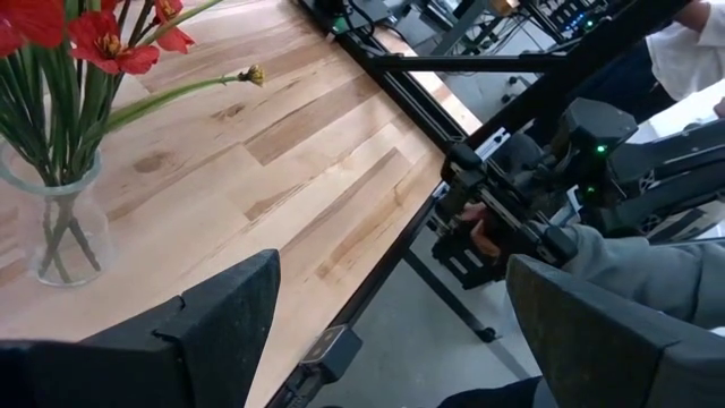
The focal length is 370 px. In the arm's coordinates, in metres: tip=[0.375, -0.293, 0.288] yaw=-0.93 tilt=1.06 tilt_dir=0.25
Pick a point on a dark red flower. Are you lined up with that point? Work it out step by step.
Dark red flower: at (94, 32)
Spot straight below the gripper: (188, 386)
Offset right in the picture ≈ -0.107 m
Offset up in the picture ≈ 0.090 m
Picture right, in the arm's axes = (cos(yaw), sin(yaw)) = (cos(-0.93), sin(-0.93)) = (0.598, -0.802)
Picture up, in the arm's axes = (-sin(yaw), cos(yaw)) = (0.802, 0.598)
Move = offset right * picture right + offset up * picture up = -0.107 * (0.598, -0.802) + 0.090 * (0.802, 0.598) = (0.008, 0.140) m
Target = tip + move = (0.375, -0.293) + (0.008, 0.140) = (0.383, -0.153) m
Distance to move = sqrt(0.008^2 + 0.140^2) = 0.140 m
Lined up (within 0.02 m)? 0.140 >= 0.02, so no
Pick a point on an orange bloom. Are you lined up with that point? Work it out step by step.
Orange bloom: at (175, 41)
Spot straight below the gripper: (188, 386)
Offset right in the picture ≈ -0.083 m
Offset up in the picture ≈ 0.116 m
Picture right, in the arm's axes = (cos(yaw), sin(yaw)) = (cos(-0.93), sin(-0.93)) = (0.598, -0.802)
Picture up, in the arm's axes = (-sin(yaw), cos(yaw)) = (0.802, 0.598)
Move = offset right * picture right + offset up * picture up = -0.083 * (0.598, -0.802) + 0.116 * (0.802, 0.598) = (0.043, 0.136) m
Target = tip + move = (0.375, -0.293) + (0.043, 0.136) = (0.418, -0.157) m
Distance to move = sqrt(0.043^2 + 0.136^2) = 0.143 m
Lined up (within 0.02 m)? 0.143 >= 0.02, so no
